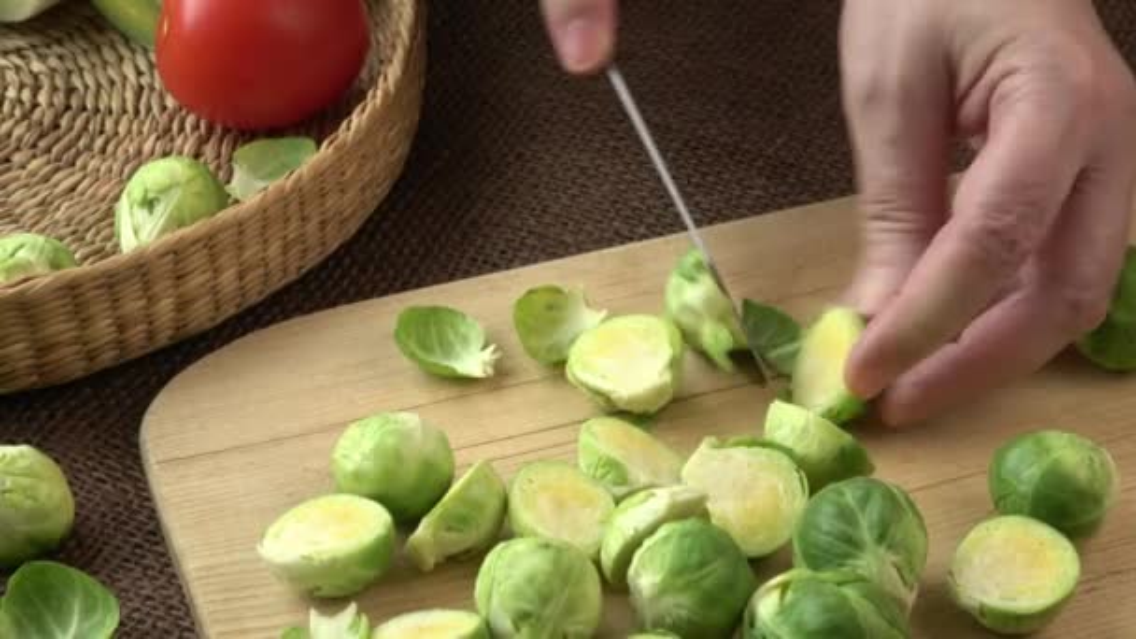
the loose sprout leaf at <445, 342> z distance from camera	791 mm
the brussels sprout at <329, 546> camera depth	715 mm
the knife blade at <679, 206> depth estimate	768 mm
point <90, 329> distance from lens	807 mm
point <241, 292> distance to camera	839 mm
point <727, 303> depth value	786 mm
